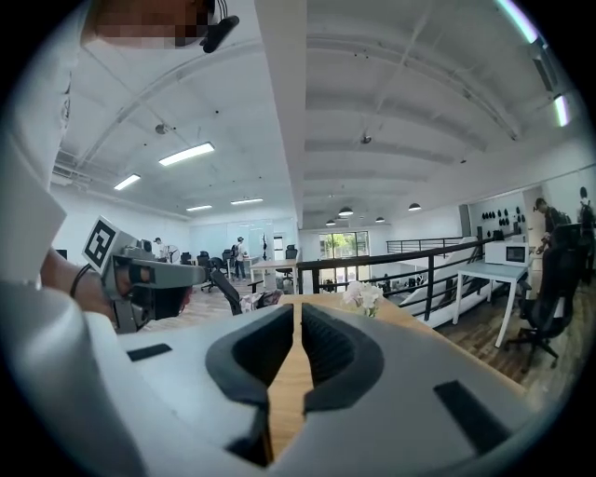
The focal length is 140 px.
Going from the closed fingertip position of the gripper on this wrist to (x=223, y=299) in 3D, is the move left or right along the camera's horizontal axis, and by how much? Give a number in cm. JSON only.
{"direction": "left", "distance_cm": 171.7}

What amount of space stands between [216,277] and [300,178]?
5.616 ft

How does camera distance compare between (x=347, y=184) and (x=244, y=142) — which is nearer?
(x=244, y=142)

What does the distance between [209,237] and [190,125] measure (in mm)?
4483

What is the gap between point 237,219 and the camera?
5.594 m

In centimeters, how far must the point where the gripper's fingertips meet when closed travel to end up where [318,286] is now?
125.4

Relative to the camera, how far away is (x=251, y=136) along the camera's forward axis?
2710 millimetres

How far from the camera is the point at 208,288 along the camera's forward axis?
11.904 ft

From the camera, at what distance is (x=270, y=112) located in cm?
212.1

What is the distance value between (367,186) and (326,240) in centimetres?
295.7

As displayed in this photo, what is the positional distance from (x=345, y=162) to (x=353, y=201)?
2.765 m

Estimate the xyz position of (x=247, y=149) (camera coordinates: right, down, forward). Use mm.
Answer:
(-1272, -2224, 3128)

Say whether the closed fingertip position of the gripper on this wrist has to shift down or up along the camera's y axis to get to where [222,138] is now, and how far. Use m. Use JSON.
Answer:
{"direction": "up", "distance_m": 2.289}

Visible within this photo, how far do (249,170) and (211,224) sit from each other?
2.987 m

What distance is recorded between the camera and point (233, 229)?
5511mm

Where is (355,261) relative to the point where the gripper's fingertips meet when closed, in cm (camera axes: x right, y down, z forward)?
(56.5, 18.3, 117.6)

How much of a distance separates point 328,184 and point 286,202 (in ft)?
6.069

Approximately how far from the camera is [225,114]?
1950 millimetres

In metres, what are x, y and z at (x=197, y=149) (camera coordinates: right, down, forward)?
(-1.606, -1.413, 1.771)

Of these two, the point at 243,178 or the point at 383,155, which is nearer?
the point at 383,155

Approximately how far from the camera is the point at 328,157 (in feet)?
12.229

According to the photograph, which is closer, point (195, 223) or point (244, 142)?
point (244, 142)

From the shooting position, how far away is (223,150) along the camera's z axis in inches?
117.60

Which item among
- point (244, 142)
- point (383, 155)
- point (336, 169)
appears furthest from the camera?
point (336, 169)

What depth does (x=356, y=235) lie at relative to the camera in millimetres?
6416

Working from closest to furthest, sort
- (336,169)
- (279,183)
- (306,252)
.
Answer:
(336,169)
(279,183)
(306,252)

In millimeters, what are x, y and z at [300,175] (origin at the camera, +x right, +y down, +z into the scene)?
(43, -871, 1900)
